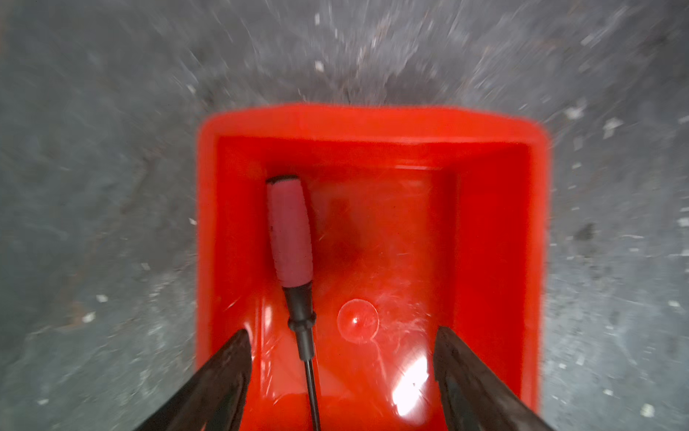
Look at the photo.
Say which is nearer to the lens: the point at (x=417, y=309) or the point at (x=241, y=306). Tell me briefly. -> Going with the point at (x=241, y=306).
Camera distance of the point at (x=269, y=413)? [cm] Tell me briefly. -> Maybe 15.4 centimeters.
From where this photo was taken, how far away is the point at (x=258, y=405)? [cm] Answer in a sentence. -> It's roughly 15.2 centimeters from the lens.
